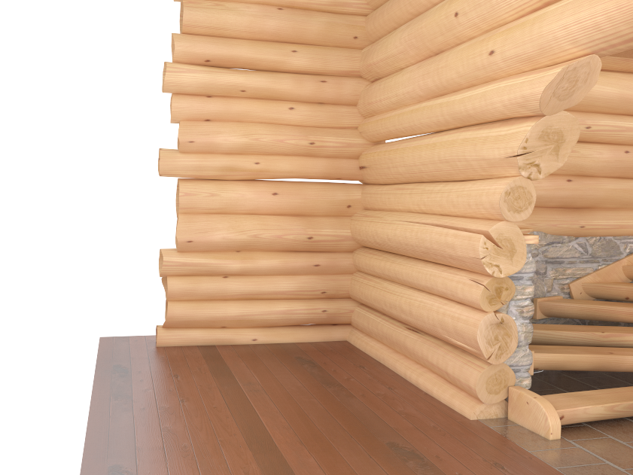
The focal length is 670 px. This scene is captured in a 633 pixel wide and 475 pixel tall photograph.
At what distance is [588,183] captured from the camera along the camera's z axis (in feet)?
23.1

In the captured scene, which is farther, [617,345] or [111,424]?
[617,345]

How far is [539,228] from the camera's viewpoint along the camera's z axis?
6965 mm

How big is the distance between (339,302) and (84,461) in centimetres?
439

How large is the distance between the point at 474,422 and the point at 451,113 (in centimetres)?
265

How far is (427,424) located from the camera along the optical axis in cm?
535

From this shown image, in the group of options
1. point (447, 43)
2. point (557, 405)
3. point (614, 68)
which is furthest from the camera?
point (614, 68)

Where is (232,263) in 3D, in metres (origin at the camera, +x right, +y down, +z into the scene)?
(-1.00, 0.31, 7.92)

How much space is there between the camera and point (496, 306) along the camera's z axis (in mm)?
5449

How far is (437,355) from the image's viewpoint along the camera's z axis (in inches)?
243

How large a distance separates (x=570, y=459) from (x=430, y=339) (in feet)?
6.54

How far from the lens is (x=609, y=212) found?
23.7 ft

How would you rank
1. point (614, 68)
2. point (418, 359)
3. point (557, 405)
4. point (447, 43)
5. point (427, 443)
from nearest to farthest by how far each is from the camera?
point (427, 443), point (557, 405), point (447, 43), point (418, 359), point (614, 68)

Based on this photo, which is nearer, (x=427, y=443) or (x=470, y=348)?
(x=427, y=443)

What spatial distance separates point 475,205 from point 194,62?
383cm

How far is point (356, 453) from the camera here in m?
4.71

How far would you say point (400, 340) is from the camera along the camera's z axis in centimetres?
695

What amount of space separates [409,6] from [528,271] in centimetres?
312

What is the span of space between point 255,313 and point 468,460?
3874 millimetres

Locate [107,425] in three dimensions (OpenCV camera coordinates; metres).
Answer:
(-1.60, 1.44, 5.13)

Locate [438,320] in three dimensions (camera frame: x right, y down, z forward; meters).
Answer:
(1.10, 0.74, 6.04)

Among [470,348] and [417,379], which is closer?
[470,348]

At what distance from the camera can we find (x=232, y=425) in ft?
17.1
